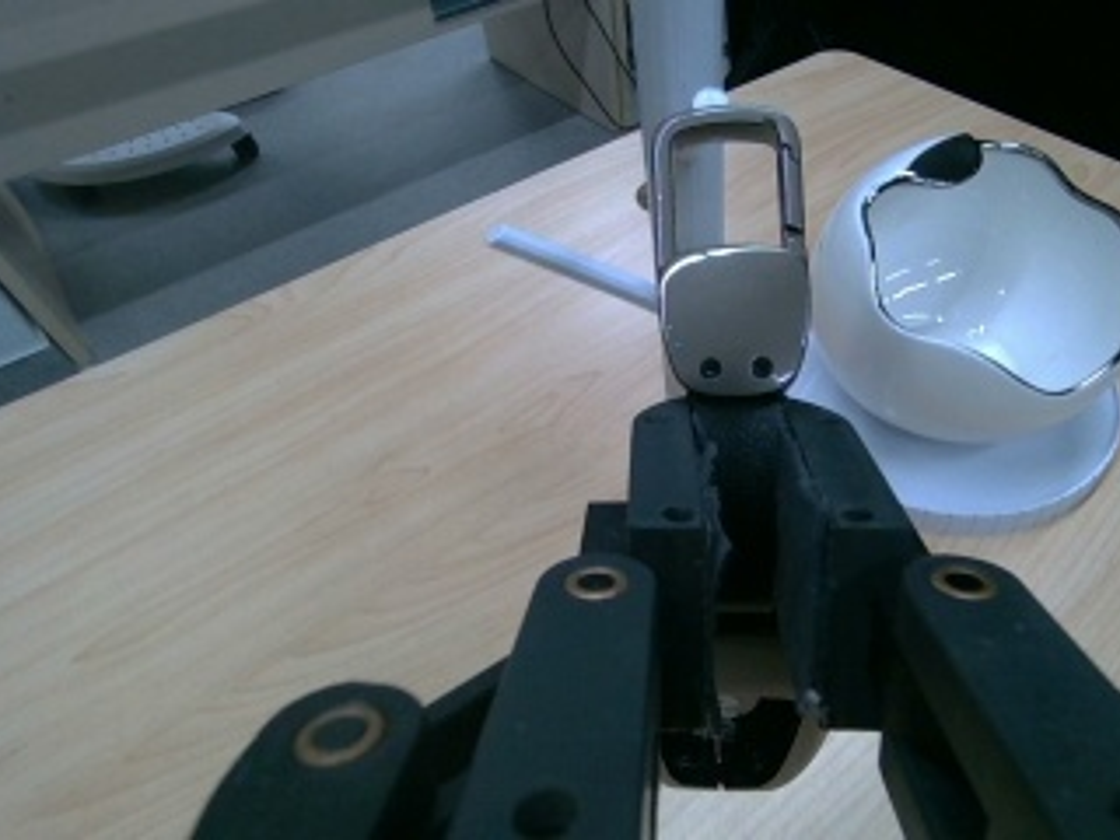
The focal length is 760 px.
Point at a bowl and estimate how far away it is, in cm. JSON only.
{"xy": [974, 260], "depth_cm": 36.3}
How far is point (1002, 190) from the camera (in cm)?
34.3
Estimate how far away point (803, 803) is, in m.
0.26
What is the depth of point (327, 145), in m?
1.77
